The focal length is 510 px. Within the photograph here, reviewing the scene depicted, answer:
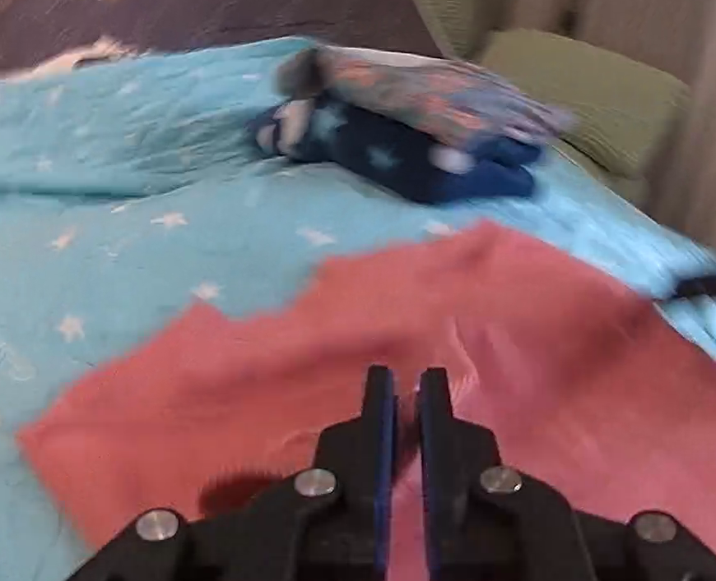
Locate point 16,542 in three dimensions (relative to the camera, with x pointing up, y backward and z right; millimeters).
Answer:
(-115, -170, -158)

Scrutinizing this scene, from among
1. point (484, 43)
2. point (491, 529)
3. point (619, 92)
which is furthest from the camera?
point (484, 43)

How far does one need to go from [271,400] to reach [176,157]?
0.473 meters

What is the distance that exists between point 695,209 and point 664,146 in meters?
0.186

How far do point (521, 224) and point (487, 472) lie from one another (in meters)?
0.438

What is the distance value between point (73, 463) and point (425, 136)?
359 millimetres

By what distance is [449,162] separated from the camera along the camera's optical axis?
419 mm

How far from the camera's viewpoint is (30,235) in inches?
14.55

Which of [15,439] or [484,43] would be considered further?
[484,43]

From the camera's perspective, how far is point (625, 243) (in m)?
0.554

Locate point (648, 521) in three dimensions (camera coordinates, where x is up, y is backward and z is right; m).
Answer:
(-0.037, -0.064, 0.044)

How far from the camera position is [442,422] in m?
0.100

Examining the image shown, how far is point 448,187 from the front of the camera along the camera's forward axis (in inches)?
17.19

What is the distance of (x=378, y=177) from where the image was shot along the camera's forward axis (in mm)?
466

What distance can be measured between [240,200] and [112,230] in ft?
0.376

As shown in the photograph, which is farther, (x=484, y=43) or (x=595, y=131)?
(x=484, y=43)

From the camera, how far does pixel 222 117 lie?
67.6 cm

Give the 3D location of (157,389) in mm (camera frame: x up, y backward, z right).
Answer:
(-52, -248, -105)

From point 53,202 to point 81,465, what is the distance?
432 mm

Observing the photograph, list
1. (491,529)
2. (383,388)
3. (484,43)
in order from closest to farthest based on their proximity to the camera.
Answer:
(491,529) → (383,388) → (484,43)

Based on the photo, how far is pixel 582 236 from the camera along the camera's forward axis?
1.730 feet

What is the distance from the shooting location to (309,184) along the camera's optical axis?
0.468 meters

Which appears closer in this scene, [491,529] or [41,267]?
[491,529]
